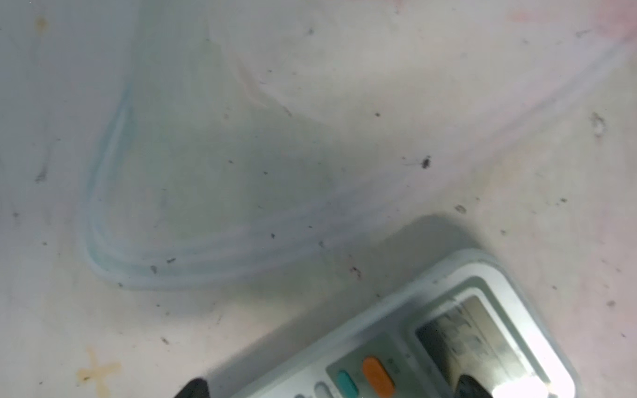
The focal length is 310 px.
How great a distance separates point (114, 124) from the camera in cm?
13.6

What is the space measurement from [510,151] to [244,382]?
0.428 ft

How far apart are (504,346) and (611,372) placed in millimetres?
34

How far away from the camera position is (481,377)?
0.356 feet

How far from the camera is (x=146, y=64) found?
131 mm

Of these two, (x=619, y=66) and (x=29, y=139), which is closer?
(x=619, y=66)

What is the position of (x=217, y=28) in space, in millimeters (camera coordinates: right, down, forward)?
(-38, -61, 123)

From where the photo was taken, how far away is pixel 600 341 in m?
0.100

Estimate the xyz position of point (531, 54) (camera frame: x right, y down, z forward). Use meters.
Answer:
(0.069, -0.043, 0.101)

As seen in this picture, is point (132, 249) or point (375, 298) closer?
point (375, 298)

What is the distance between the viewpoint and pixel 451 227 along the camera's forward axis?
0.357 ft

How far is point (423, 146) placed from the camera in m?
0.109

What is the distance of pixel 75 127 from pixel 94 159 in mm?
16

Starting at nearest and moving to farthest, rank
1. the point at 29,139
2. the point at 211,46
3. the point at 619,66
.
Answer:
the point at 619,66 → the point at 211,46 → the point at 29,139

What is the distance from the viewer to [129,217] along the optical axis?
0.137 m

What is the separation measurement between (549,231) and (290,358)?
10.3cm

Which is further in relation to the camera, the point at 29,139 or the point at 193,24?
the point at 29,139

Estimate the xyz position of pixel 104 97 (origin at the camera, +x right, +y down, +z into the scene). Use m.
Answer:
(-0.089, -0.039, 0.136)

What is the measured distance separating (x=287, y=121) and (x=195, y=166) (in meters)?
0.041

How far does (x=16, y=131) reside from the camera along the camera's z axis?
5.78 inches

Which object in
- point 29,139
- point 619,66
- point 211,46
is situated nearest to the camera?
point 619,66

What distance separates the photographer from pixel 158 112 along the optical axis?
131 mm

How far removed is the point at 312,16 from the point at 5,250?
0.563 feet
